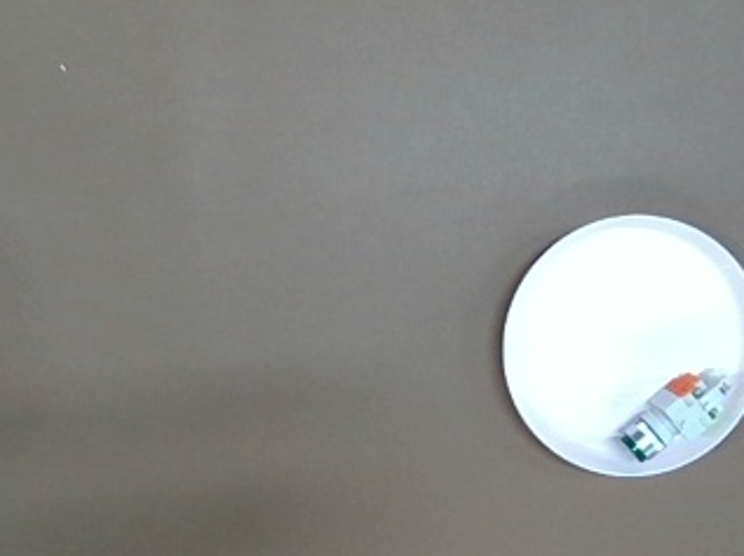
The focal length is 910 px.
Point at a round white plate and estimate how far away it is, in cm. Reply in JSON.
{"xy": [639, 301], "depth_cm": 64.4}
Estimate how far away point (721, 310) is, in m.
0.644
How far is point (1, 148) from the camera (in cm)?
63.9
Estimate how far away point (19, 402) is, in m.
0.657
